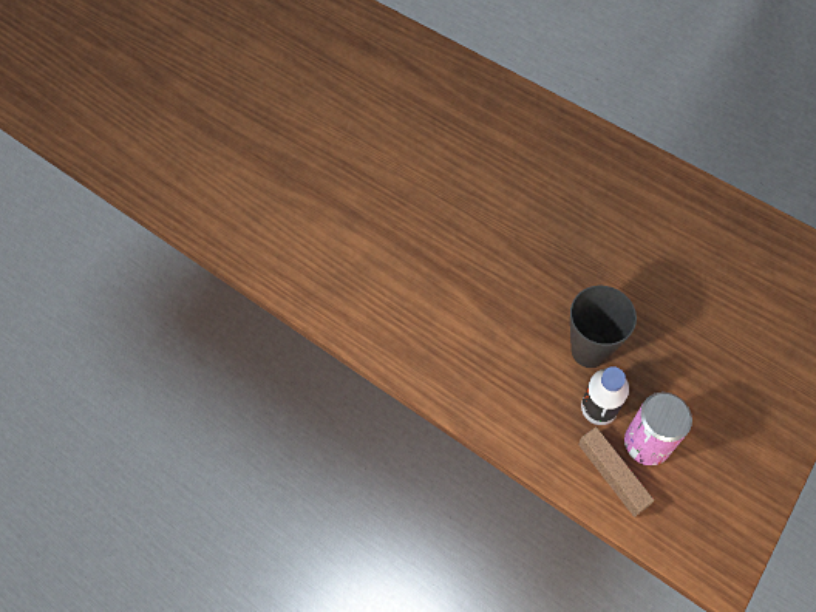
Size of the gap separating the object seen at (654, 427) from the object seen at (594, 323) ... 7.9 cm
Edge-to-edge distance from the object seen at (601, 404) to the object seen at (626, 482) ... 1.6 cm
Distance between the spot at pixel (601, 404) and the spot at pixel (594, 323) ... 14.9 cm
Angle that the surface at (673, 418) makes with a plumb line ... 90 deg
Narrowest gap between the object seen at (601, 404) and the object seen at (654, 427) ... 2.2 cm
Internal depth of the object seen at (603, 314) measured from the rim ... 12.0 cm
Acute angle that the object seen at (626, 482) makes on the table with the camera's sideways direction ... 57 deg
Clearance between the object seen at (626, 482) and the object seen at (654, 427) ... 2.4 cm
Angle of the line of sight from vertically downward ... 26 deg
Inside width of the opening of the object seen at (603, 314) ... 8.6 cm
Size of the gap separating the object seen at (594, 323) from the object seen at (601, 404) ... 2.1 cm
